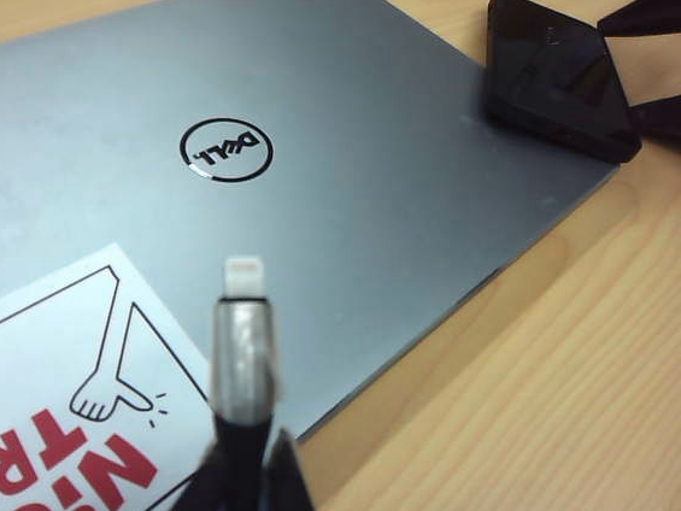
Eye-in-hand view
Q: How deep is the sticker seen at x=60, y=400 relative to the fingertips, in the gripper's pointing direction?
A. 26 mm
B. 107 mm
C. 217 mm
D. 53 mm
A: D
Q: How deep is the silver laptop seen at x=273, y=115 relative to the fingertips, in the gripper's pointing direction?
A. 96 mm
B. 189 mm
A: B
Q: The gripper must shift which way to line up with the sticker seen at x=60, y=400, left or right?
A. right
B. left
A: B
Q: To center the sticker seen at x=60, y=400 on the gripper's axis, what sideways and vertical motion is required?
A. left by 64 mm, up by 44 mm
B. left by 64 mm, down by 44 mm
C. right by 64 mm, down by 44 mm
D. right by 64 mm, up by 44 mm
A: B
